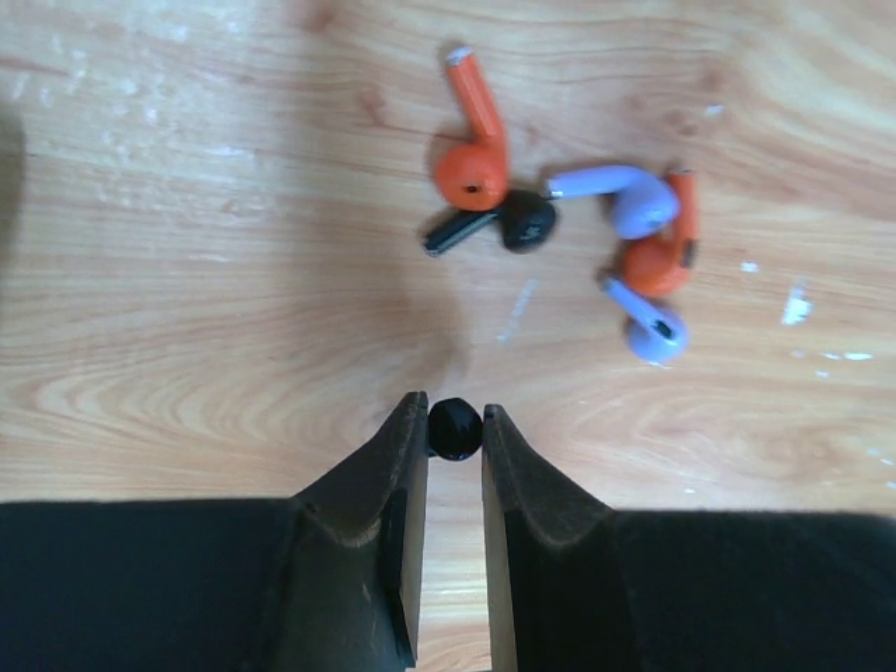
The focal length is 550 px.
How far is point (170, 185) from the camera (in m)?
0.117
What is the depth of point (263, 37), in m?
0.105
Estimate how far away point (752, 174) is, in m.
0.143
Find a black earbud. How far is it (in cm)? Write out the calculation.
Location: (454, 429)
Endpoints: (455, 398), (455, 461)
Span in the image = 461 - 398 = 63 px
Physical span ~ 1.6 cm
Distance from the camera = focal length * physical span / span in the image = 550 * 1.6 / 63 = 14.0 cm
